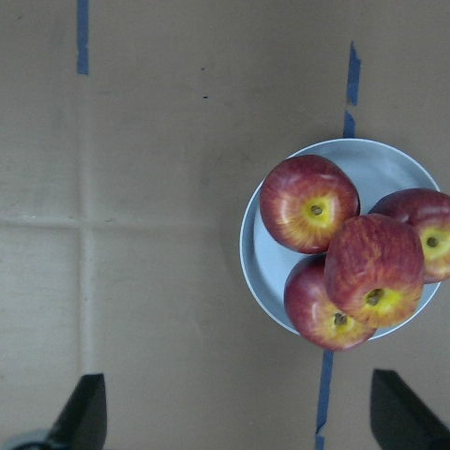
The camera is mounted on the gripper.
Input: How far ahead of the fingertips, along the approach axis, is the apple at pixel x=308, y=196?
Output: 167 mm.
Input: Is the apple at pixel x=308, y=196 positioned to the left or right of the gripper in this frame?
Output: Right.
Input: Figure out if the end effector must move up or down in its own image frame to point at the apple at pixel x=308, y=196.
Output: Up.
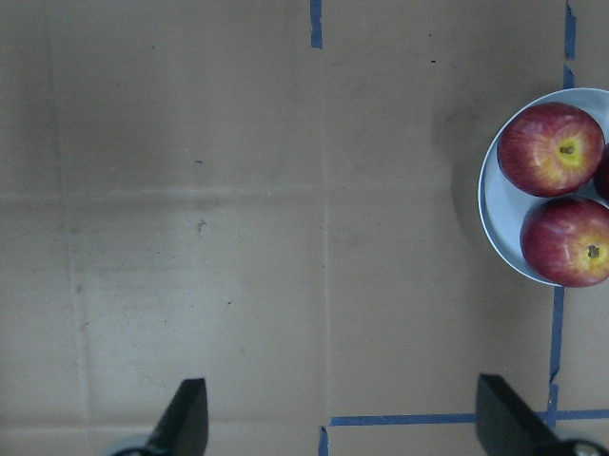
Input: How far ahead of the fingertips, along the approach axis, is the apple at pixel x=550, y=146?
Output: 201 mm.
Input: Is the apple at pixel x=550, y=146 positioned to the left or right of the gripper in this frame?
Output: Right.
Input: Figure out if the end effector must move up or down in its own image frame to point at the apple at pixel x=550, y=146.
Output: Up.
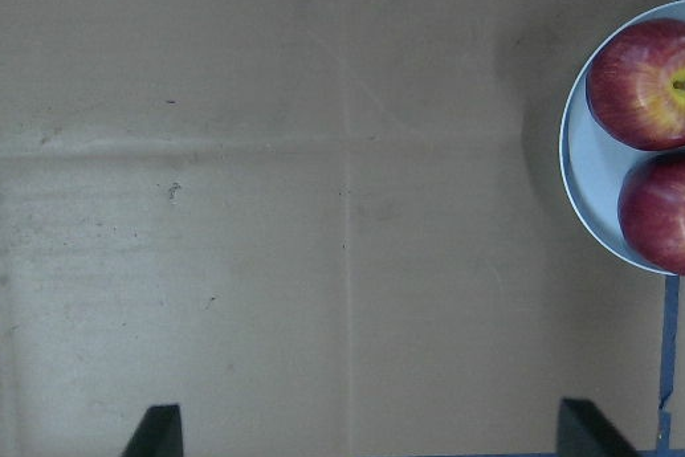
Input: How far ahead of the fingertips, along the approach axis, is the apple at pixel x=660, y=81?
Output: 201 mm.
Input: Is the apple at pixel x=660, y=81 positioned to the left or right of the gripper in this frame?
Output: Right.
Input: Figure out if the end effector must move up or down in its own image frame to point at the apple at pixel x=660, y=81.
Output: Up.
